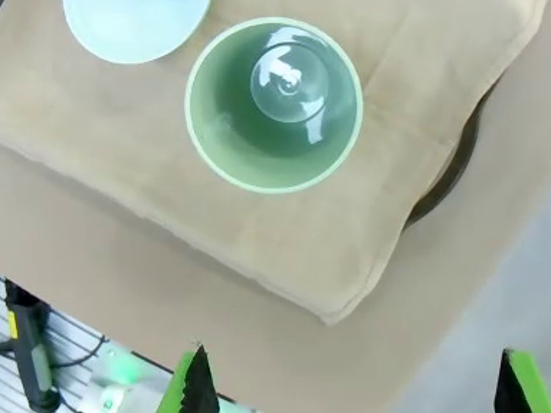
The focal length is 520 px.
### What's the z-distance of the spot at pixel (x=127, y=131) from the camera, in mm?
around 421 mm

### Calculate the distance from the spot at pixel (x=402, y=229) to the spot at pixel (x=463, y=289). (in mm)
around 91 mm

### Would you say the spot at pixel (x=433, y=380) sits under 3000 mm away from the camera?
yes

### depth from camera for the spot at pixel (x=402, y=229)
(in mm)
around 425 mm

